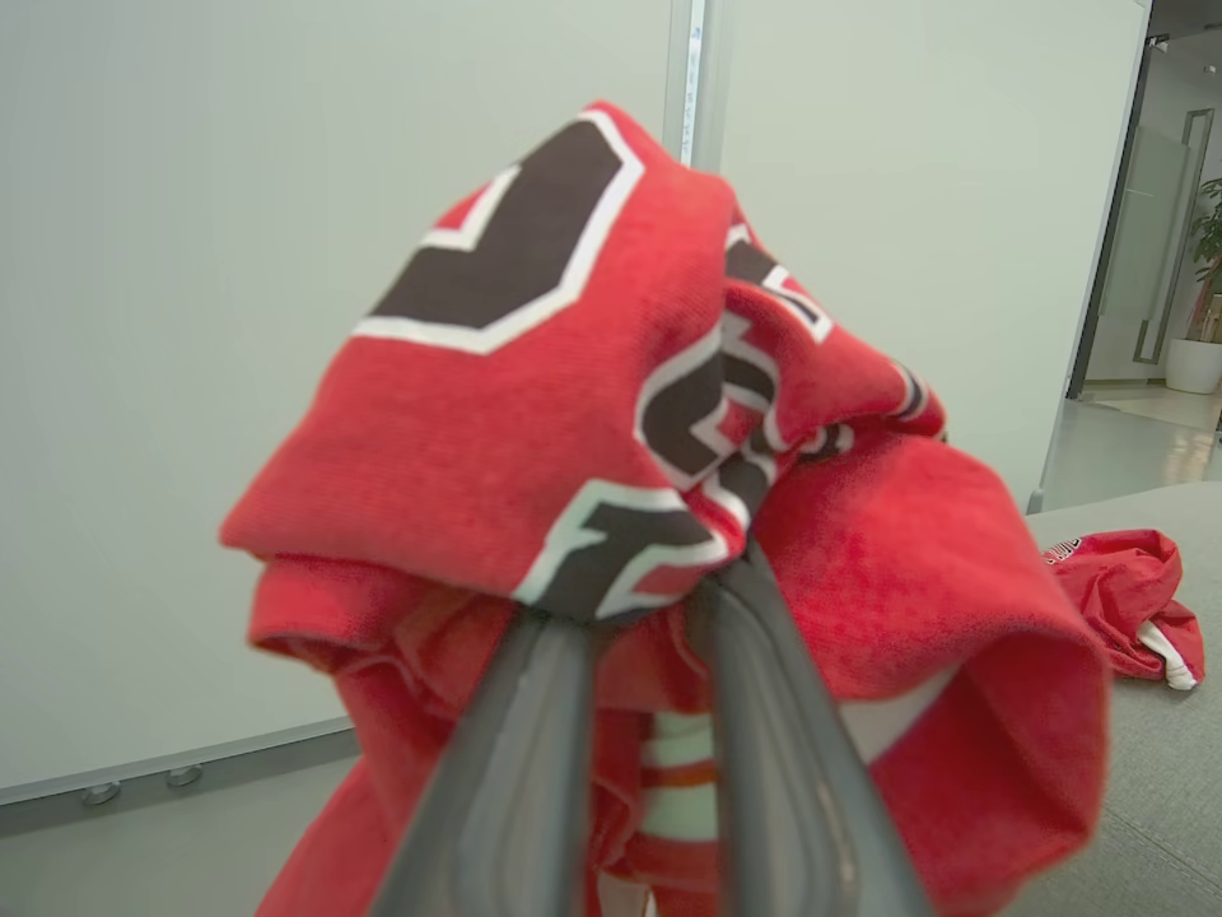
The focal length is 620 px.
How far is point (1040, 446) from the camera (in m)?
1.348
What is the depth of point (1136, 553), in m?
0.520
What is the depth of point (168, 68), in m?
0.549
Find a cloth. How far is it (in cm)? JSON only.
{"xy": [1115, 568], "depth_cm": 51.1}
